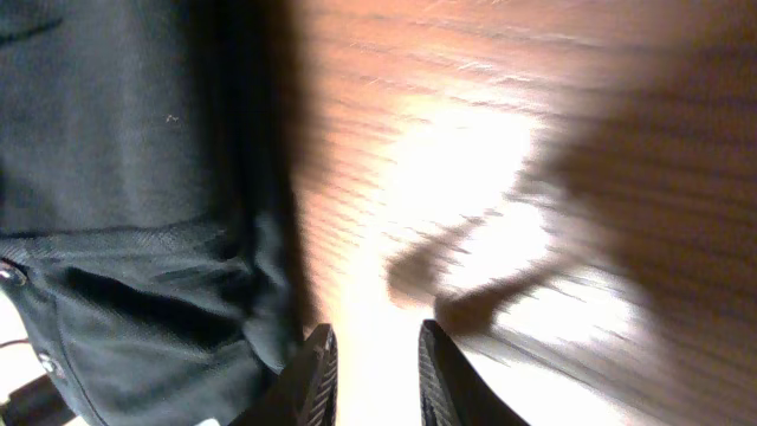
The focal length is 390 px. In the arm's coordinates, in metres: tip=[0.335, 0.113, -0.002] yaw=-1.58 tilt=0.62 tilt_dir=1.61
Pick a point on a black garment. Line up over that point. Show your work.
Black garment: at (143, 213)
Where the gripper would land: (402, 322)
Error right in the image ~ -0.060 m
Error up in the image ~ 0.028 m
Image right, in the arm's axes = (cos(yaw), sin(yaw)) = (cos(-1.58), sin(-1.58)) = (-0.009, -1.000)
Image up, in the arm's axes = (-sin(yaw), cos(yaw)) = (1.000, -0.009)
Move = error right * image right + error up * image up = -0.060 * (-0.009, -1.000) + 0.028 * (1.000, -0.009) = (0.029, 0.060) m
Goal = tip + move = (0.335, 0.113) + (0.029, 0.060) = (0.364, 0.173) m
Length of the move = sqrt(0.029**2 + 0.060**2) = 0.067 m
Lined up already (within 0.02 m)? 0.067 >= 0.02, so no
